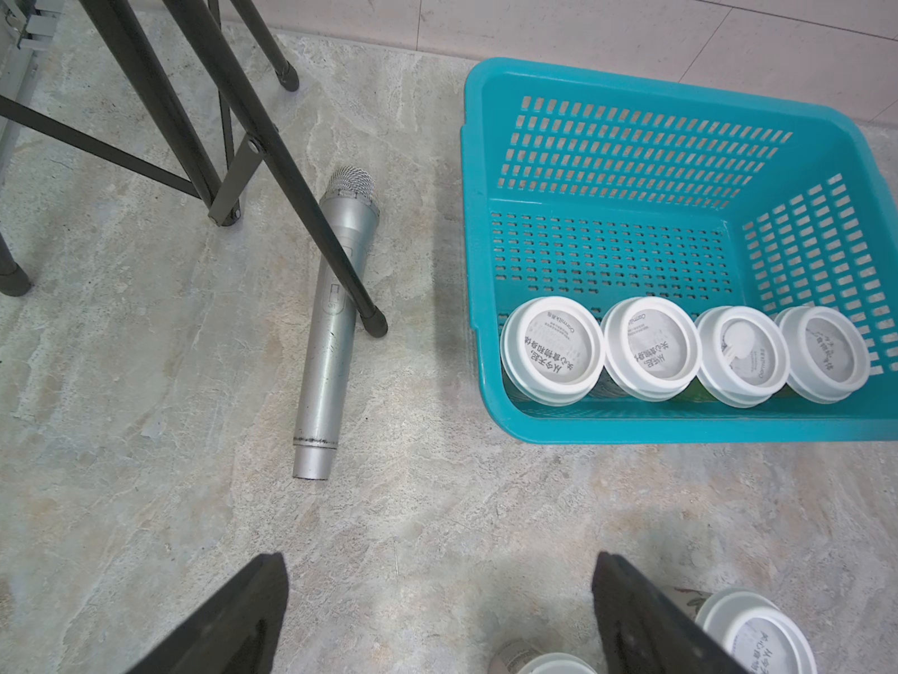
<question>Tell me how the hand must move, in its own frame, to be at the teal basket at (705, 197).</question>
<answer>0.266 m right, 0.045 m up, 0.343 m forward.</answer>
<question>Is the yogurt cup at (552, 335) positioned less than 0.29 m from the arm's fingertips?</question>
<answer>Yep.</answer>
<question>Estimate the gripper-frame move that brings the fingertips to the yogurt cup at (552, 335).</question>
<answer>0.075 m right, 0.021 m down, 0.174 m forward.</answer>
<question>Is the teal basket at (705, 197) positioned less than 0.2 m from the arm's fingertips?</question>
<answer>Nope.</answer>
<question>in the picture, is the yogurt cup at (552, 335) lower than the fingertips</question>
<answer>Nope.</answer>
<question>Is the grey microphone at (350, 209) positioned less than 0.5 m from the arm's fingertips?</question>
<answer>Yep.</answer>
